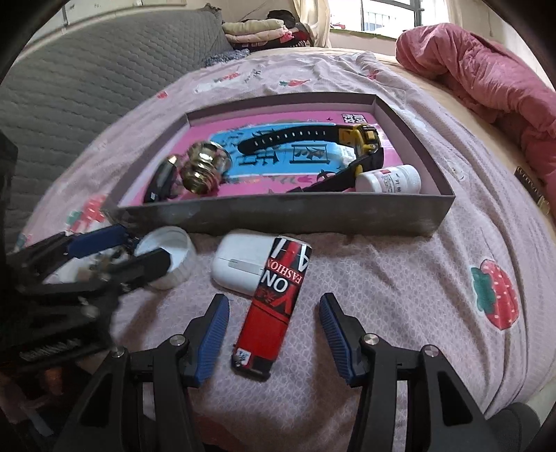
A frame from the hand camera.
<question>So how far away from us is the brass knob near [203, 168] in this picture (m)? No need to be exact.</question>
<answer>0.15 m</answer>
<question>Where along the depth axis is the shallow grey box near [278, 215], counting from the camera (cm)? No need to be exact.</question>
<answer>13 cm</answer>
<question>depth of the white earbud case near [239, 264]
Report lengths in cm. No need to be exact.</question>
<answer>13 cm</answer>
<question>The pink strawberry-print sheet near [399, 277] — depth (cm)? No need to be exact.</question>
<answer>12 cm</answer>
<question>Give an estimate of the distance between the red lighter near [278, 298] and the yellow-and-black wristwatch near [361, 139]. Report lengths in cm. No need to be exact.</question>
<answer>13 cm</answer>
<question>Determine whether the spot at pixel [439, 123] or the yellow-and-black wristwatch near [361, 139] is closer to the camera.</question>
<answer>the yellow-and-black wristwatch near [361, 139]</answer>
